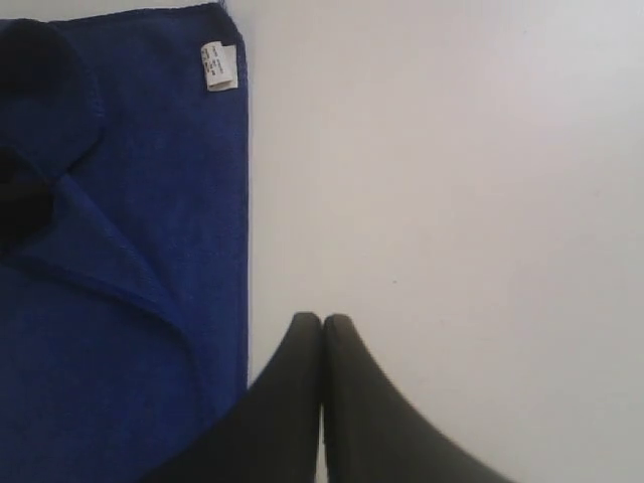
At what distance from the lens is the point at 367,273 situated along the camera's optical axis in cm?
24.8

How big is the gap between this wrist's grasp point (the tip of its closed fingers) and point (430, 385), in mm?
132

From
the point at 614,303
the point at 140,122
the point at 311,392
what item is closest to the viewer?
the point at 311,392

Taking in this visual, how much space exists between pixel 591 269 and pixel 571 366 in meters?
0.047

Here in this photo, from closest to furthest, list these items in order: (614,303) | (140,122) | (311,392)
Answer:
(311,392) → (614,303) → (140,122)

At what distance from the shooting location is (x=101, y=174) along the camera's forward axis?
10.64 inches

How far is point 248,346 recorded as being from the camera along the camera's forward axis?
0.245m

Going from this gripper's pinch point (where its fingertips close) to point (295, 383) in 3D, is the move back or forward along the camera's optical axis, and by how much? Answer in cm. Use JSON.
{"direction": "back", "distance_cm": 3.6}

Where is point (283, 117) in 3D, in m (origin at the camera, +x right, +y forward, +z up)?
(-0.021, 0.271, 0.057)

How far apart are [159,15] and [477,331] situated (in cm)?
24.5

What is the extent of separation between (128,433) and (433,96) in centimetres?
22.7

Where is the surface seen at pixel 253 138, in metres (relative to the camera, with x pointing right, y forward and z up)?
(-0.037, 0.270, 0.045)

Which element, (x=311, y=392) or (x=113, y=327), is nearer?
(x=311, y=392)

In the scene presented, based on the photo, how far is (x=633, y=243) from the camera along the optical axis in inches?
9.36

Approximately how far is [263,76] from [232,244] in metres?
0.096

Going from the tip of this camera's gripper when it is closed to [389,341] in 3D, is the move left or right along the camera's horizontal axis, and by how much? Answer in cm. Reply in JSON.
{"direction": "right", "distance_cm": 3.4}

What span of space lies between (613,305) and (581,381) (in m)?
0.039

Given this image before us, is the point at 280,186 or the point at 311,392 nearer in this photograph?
the point at 311,392

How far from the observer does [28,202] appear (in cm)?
25.9

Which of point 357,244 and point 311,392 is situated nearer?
point 311,392

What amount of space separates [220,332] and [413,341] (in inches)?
3.69

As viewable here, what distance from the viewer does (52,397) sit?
0.803 feet

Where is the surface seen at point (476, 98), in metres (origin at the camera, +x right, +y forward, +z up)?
(0.082, 0.262, 0.065)

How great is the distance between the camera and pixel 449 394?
0.758ft

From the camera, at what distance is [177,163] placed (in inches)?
10.56

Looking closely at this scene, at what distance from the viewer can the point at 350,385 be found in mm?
84

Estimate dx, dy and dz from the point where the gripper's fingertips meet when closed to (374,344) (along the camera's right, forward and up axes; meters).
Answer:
(0.027, 0.119, -0.028)
